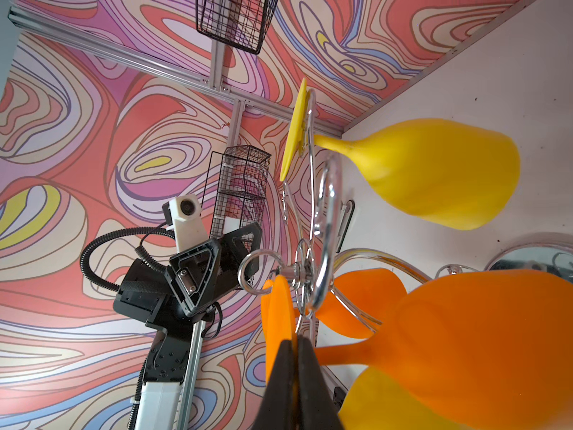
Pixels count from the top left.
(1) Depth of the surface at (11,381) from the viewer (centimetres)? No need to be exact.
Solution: 60 cm, roughly.
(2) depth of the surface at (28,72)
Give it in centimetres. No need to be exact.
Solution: I'd estimate 64 cm.
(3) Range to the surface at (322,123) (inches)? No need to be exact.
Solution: The surface at (322,123) sits about 34 in away.
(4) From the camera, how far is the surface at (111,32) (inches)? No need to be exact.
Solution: 25 in or so.
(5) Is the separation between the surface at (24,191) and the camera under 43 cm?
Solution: No
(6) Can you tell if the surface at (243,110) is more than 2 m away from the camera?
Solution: No
